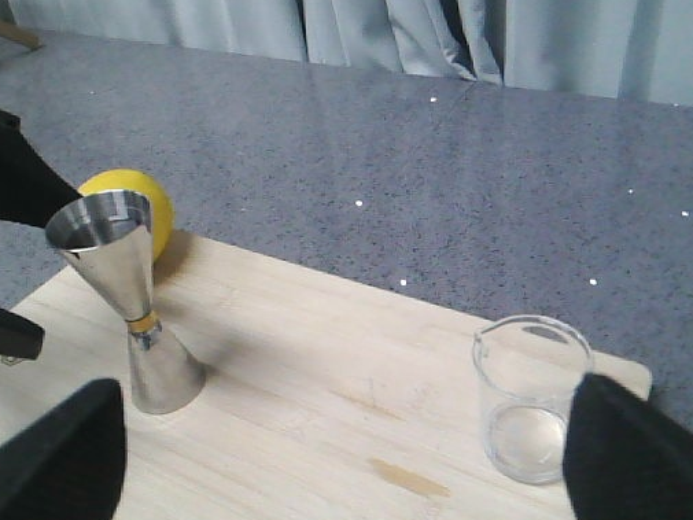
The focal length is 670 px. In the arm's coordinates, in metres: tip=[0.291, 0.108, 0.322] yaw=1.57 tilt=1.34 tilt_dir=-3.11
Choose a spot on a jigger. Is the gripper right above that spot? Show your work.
Jigger: pixel (99, 231)
Going straight down, the gripper lands: below the image
Error right in the image ≈ -0.129 m
Error up in the image ≈ 0.187 m
Image right, in the arm's axes = (cos(yaw), sin(yaw)) = (cos(1.57), sin(1.57)) = (0.001, 1.000)
Image up, in the arm's axes = (-sin(yaw), cos(yaw)) = (-1.000, 0.001)
Move = error right · image right + error up · image up = -0.129 · (0.001, 1.000) + 0.187 · (-1.000, 0.001) = (-0.187, -0.129) m
Target = tip + move = (0.291, 0.108) + (-0.187, -0.129) = (0.104, -0.021) m
Distance to move = √((-0.187)² + (-0.129)²) = 0.227 m
Lined up (within 0.02 m)? 0.227 ≥ 0.02, so no
